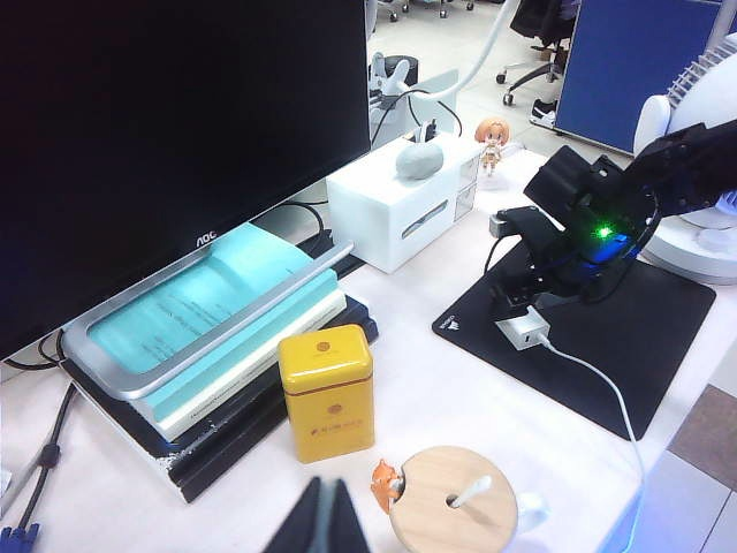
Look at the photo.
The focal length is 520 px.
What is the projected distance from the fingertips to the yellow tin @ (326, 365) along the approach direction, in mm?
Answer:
310 mm.
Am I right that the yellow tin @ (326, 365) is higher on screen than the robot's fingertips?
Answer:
Yes.
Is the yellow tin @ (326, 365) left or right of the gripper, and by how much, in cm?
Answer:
Left 4.1 cm.
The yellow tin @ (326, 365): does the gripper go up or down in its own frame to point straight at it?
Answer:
Down.
